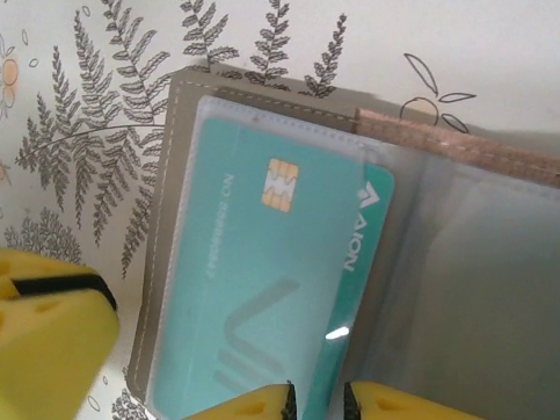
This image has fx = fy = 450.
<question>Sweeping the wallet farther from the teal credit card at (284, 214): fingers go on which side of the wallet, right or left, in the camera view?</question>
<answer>Left</answer>
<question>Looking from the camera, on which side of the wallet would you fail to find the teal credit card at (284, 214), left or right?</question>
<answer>Right</answer>
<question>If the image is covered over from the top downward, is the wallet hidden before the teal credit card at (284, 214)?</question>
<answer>No</answer>
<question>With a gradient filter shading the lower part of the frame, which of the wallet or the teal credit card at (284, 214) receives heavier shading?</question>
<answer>The wallet</answer>
